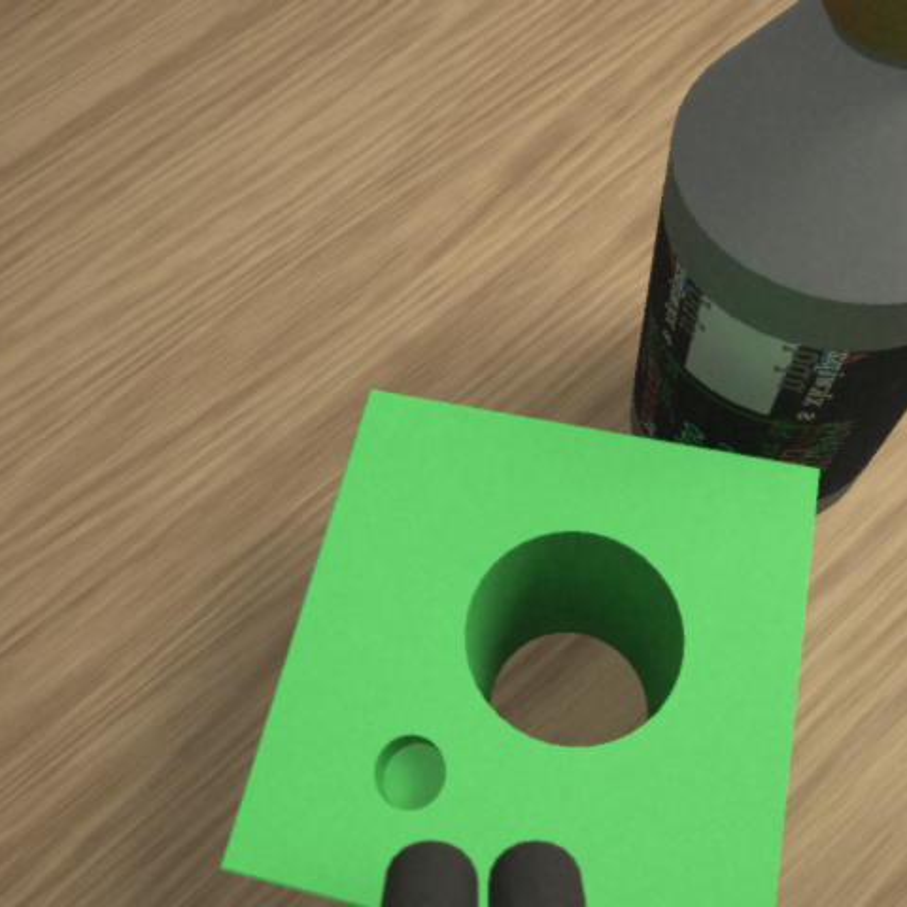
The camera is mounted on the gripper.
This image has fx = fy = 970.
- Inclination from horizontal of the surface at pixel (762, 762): 0 deg
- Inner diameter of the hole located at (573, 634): 0.04 m
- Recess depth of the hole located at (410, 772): 0.01 m
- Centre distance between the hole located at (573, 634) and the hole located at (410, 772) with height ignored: 0.04 m
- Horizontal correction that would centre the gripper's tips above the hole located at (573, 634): 0.05 m
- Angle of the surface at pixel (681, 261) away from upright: 1 deg
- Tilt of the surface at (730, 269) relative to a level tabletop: 89 deg
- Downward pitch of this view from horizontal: 65 deg
